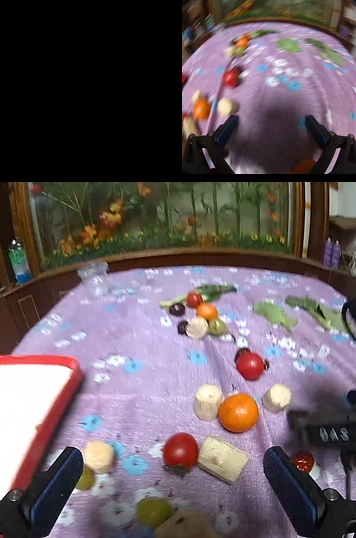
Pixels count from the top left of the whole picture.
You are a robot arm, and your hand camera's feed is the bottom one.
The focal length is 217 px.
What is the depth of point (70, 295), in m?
0.506
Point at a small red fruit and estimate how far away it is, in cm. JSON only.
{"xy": [303, 460], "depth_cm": 14.9}
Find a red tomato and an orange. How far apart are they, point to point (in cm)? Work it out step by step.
Red tomato: pixel (180, 450), depth ≈ 15.8 cm
Orange: pixel (238, 412), depth ≈ 17.9 cm
Difference across the image ≈ 5.7 cm
Depth difference = 17.9 - 15.8 = 2.1 cm
Total distance = √(difference across the image² + depth difference²) = √(5.7² + 2.1²) = 6.1 cm
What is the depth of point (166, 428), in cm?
20.4
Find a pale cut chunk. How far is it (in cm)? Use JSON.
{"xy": [223, 460], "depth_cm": 15.0}
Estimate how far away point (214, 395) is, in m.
0.197
